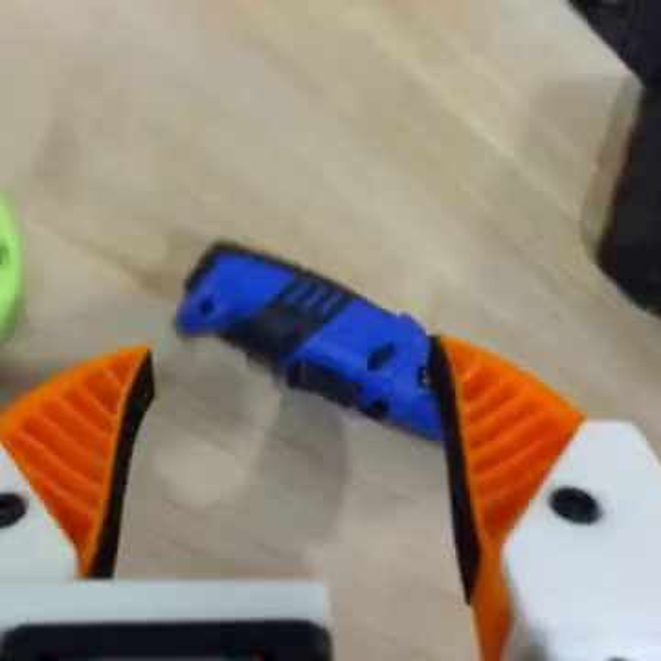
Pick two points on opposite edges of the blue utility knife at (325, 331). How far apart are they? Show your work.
Actual size ≈ 4.8 cm
Edge pixels: (303, 387), (344, 287)
Size in the image = √((344 - 303)² + (387 - 287)²) = 108 px
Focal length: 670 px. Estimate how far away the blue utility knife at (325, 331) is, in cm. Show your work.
Depth = focal length · actual size / size in the image = 670 · 4.8 / 108 = 29.8 cm
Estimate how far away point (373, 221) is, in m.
0.353
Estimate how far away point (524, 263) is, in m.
0.401
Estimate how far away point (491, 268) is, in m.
0.388
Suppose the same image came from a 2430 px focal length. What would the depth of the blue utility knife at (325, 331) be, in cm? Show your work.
Depth = focal length · actual size / size in the image = 2430 · 4.8 / 108 = 108.0 cm
